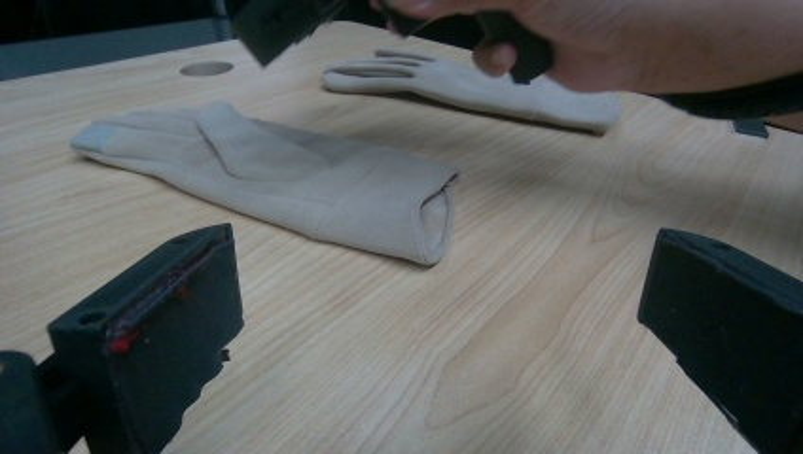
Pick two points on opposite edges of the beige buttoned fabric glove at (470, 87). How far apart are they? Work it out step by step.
Actual size: about 24.5 cm
Opposite edges: (331, 65), (618, 111)
Size in pixels = sqrt((618 - 331)^2 + (111 - 65)^2) = 291 px
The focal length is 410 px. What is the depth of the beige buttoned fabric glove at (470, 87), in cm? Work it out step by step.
Depth = focal length * actual size / size in pixels = 410 * 24.5 / 291 = 34.5 cm
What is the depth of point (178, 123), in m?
0.27
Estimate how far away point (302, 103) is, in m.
0.34
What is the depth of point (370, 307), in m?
0.17
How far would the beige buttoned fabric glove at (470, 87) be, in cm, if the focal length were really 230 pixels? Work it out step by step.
Depth = focal length * actual size / size in pixels = 230 * 24.5 / 291 = 19.4 cm
